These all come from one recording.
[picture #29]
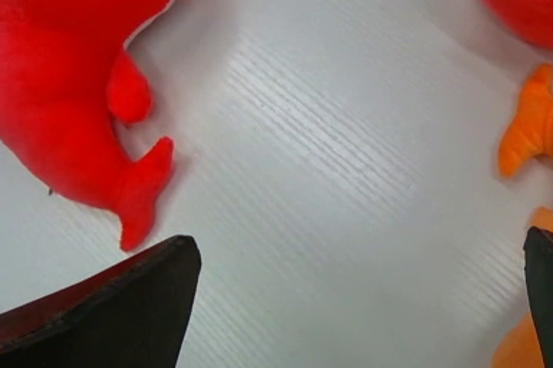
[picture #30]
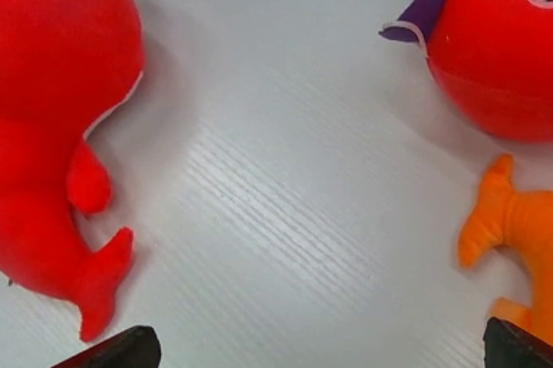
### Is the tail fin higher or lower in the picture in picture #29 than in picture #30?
higher

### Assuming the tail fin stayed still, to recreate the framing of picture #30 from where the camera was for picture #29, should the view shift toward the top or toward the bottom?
toward the top

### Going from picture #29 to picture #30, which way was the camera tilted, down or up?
up

